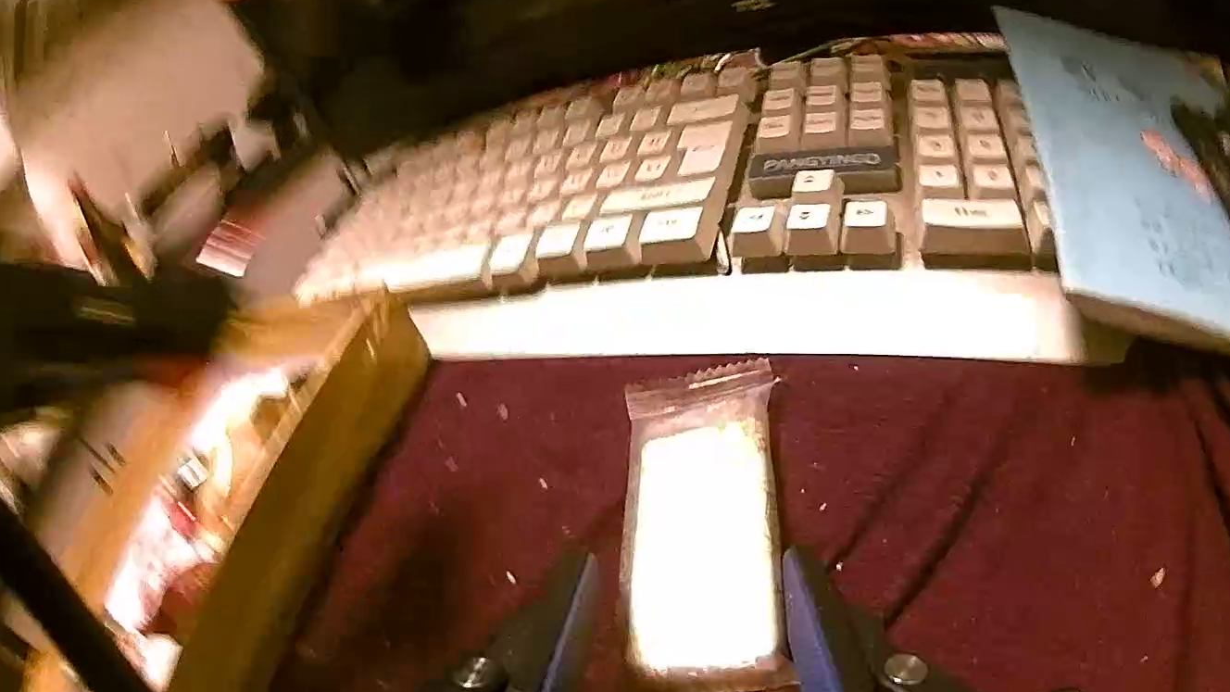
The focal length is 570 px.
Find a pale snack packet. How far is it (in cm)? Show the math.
Position in the image: (703, 532)
Endpoints: (622, 540), (779, 532)
Span in pixels = sqrt((779 - 622)**2 + (540 - 532)**2) = 157 px
Physical span ~ 3.8 cm
Distance from the camera = focal length * physical span / span in pixels = 570 * 3.8 / 157 = 13.8 cm
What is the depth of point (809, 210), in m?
0.17
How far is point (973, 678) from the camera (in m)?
0.10
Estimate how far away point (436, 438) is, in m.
0.20
